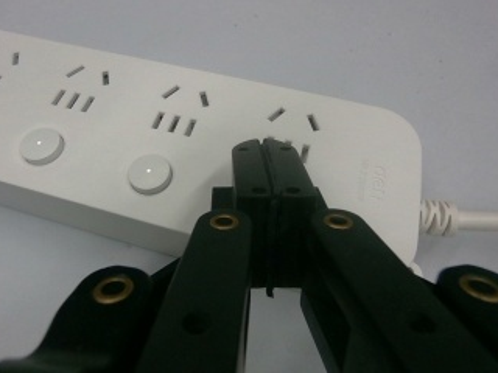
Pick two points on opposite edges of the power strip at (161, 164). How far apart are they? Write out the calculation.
True size ≈ 7.2 cm
Edges: (145, 245), (181, 67)
Size in pixels = √((181 - 145)² + (245 - 67)²) = 182 px
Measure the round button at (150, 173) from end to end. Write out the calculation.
True size ≈ 1.4 cm
Edges: (130, 184), (168, 165)
Size in pixels = √((168 - 130)² + (184 - 165)²) = 42 px
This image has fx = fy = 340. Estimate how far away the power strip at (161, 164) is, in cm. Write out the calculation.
Depth = focal length × true size / size in pixels = 340 × 7.2 / 182 = 13.5 cm
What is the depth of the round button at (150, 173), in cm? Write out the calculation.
Depth = focal length × true size / size in pixels = 340 × 1.4 / 42 = 11.3 cm
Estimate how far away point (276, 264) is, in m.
0.09
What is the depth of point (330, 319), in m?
0.07
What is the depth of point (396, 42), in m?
0.19
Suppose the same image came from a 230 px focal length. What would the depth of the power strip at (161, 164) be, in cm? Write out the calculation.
Depth = focal length × true size / size in pixels = 230 × 7.2 / 182 = 9.1 cm
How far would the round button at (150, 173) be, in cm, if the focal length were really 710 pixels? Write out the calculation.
Depth = focal length × true size / size in pixels = 710 × 1.4 / 42 = 23.7 cm
